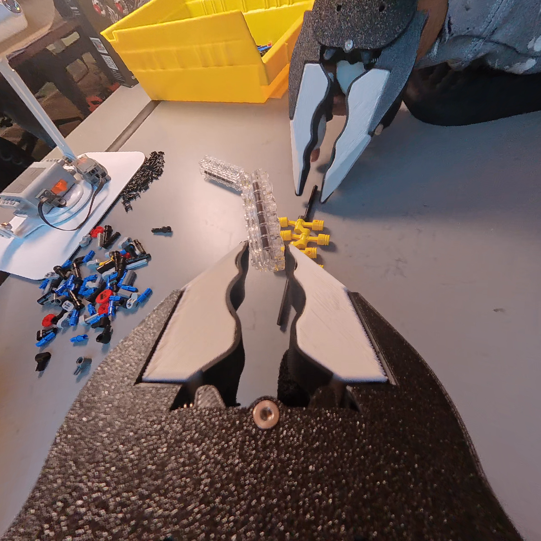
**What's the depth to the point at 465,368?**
About 5.5 in

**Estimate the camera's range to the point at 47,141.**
About 66.3 in

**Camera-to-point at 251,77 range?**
About 12.5 in

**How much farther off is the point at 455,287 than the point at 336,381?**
About 4.0 in

